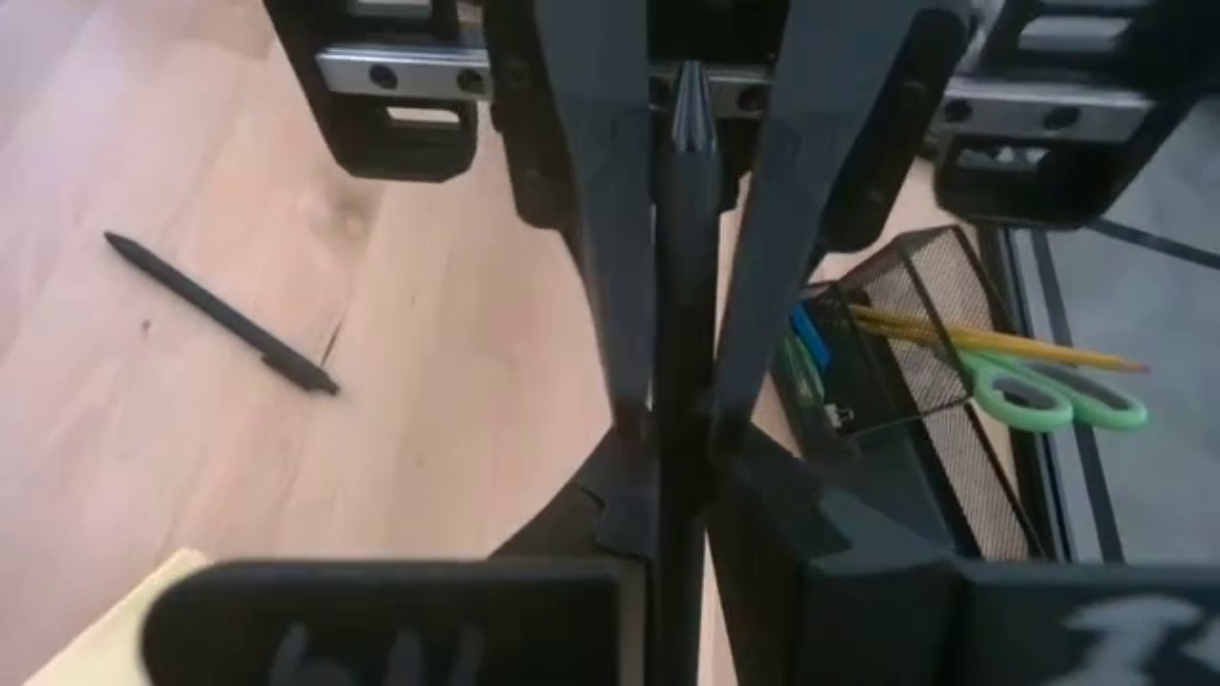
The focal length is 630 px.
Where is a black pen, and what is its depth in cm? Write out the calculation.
Pixel: (286, 361)
Endpoints: (105, 237), (333, 393)
Size in the image = sqrt((333 - 105)^2 + (393 - 237)^2) = 276 px
Real size ≈ 14.2 cm
Depth = focal length * real size / size in the image = 630 * 14.2 / 276 = 32.4 cm
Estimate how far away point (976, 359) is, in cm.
35.5
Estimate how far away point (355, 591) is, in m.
0.035
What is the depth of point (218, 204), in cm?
34.9
